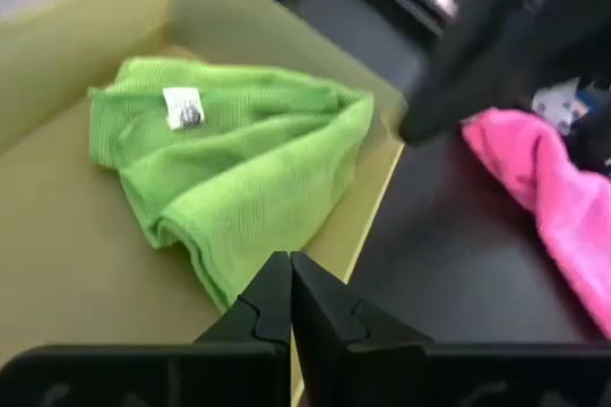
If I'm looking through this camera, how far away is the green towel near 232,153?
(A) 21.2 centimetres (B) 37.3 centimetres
A
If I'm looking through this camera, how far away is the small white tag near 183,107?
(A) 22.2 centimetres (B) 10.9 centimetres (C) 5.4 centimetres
A
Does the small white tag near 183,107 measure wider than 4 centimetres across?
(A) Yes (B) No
B
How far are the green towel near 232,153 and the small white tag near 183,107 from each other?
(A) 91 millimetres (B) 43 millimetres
B
